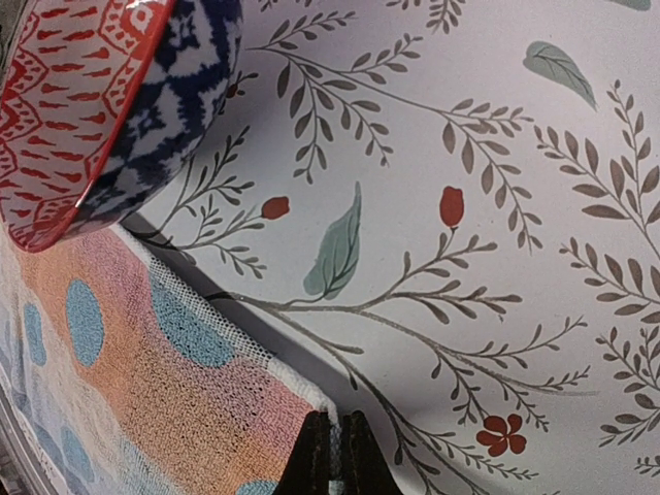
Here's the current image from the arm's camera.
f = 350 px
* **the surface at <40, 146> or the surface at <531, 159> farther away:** the surface at <40, 146>
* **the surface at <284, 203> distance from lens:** 10.1 centimeters
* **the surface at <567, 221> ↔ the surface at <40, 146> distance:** 17.6 centimeters
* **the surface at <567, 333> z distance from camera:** 7.2 centimeters
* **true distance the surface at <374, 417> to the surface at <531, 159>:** 8.1 centimeters
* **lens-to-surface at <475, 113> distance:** 8.0 centimeters
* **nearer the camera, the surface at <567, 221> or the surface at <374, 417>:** the surface at <567, 221>
